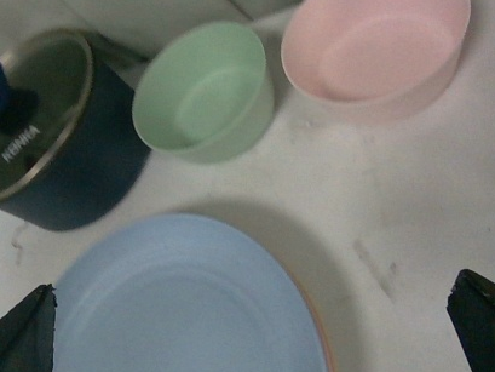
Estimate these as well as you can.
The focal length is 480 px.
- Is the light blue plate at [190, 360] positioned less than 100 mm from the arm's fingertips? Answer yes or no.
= no
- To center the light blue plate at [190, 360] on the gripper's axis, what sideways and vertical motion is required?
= 10 mm to the left and 195 mm down
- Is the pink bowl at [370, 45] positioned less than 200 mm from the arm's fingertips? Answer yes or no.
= no
